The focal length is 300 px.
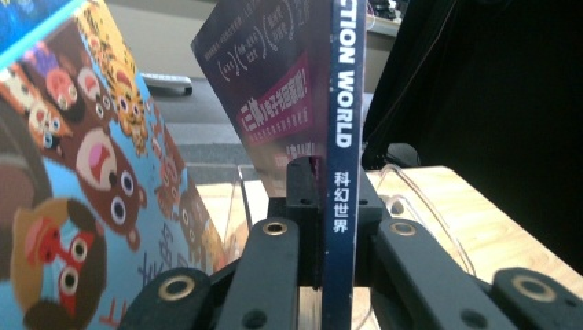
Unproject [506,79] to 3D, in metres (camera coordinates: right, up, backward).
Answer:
(0.905, 0.363, -1.248)

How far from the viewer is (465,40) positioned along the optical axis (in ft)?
4.41

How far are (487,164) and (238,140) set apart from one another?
120.7 cm

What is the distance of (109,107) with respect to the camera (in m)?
0.14

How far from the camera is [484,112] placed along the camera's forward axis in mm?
1346

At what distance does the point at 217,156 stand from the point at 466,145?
1.21 meters

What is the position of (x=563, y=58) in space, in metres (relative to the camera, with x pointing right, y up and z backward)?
(0.976, 0.384, -1.068)

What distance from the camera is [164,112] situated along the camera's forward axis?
1631 millimetres

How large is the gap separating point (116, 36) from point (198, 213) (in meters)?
0.15

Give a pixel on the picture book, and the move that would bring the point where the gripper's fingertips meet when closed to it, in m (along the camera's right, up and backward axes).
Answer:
(74,171), offset (-0.088, 0.005, 0.007)

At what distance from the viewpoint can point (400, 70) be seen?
1420 mm

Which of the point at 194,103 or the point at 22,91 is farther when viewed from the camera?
the point at 194,103

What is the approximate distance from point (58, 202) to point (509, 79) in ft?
5.11

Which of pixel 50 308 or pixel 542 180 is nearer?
pixel 50 308

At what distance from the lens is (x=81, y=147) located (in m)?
0.11

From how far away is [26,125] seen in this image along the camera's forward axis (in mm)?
90

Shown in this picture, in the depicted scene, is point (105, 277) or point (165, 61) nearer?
point (105, 277)

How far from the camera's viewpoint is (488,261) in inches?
17.70
